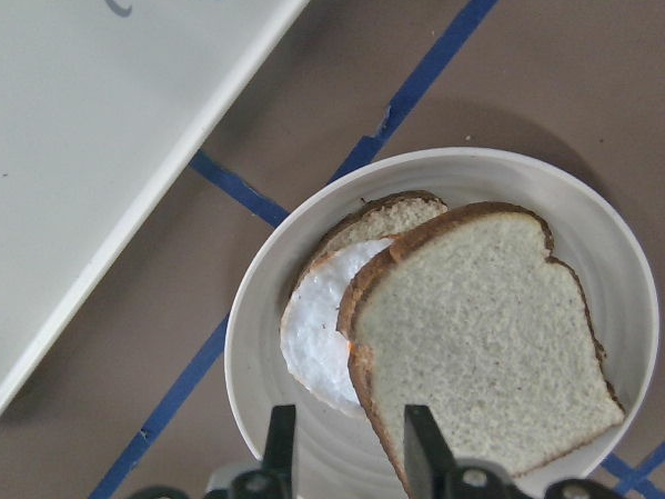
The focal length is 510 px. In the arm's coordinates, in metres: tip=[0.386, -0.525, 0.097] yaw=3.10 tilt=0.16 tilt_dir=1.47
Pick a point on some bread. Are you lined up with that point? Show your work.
Bread: at (463, 319)
Spot straight below the gripper: (340, 342)
Gap right in the picture ≈ 0.050 m
Gap up in the picture ≈ 0.015 m
Picture right, in the arm's axes = (cos(yaw), sin(yaw)) = (cos(3.10), sin(3.10)) = (-0.999, 0.042)
Picture up, in the arm's axes = (-sin(yaw), cos(yaw)) = (-0.042, -0.999)
Move = gap right · picture right + gap up · picture up = 0.050 · (-0.999, 0.042) + 0.015 · (-0.042, -0.999) = (-0.051, -0.013) m
New position = tip + move = (0.386, -0.525) + (-0.051, -0.013) = (0.335, -0.538) m
Distance to move = √((-0.051)² + (-0.013)²) = 0.053 m
Lined up (within 0.02 m)? 0.053 ≥ 0.02, so no
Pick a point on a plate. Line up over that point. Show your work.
Plate: at (345, 472)
Spot straight below the gripper: (340, 342)
Gap right in the picture ≈ 0.004 m
Gap up in the picture ≈ -0.083 m
Picture right, in the arm's axes = (cos(yaw), sin(yaw)) = (cos(3.10), sin(3.10)) = (-0.999, 0.042)
Picture up, in the arm's axes = (-sin(yaw), cos(yaw)) = (-0.042, -0.999)
Move = gap right · picture right + gap up · picture up = 0.004 · (-0.999, 0.042) + (-0.083) · (-0.042, -0.999) = (-0.001, 0.083) m
New position = tip + move = (0.386, -0.525) + (-0.001, 0.083) = (0.385, -0.442) m
Distance to move = √((-0.001)² + 0.083²) = 0.083 m
Lined up already (within 0.02 m)? 0.083 ≥ 0.02, so no
